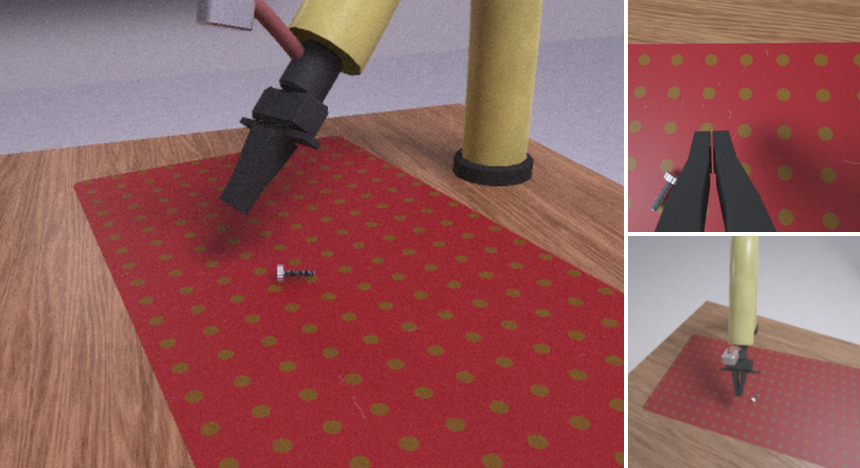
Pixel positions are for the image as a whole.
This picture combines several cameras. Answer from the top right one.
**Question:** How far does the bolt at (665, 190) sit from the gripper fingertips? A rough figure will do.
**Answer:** Something like 7 cm.

